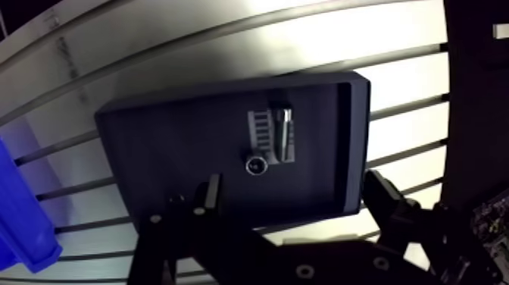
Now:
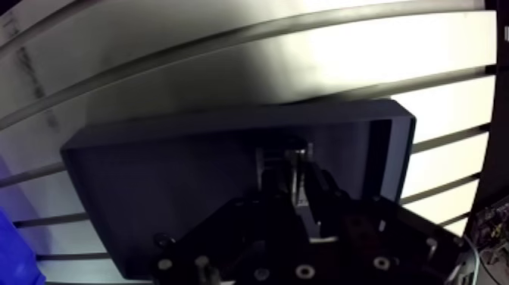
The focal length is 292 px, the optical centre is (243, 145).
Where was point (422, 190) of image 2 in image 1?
[390, 153]
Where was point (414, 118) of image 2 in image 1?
[369, 82]
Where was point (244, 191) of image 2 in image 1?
[240, 149]
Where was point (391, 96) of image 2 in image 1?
[354, 69]
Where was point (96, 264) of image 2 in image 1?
[110, 230]
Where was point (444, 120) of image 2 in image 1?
[404, 90]
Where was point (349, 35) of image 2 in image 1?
[316, 23]
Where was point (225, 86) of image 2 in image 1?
[224, 65]
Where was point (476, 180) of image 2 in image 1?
[444, 146]
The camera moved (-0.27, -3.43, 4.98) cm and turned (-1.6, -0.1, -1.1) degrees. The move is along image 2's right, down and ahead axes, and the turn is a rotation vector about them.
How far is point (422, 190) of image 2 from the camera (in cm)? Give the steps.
In image 1: (390, 153)
Lens distortion: too large to triangulate
Estimated depth ≈ 20.5 cm
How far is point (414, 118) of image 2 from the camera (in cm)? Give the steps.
In image 1: (369, 82)
Lens distortion: too large to triangulate
Estimated depth ≈ 14.1 cm
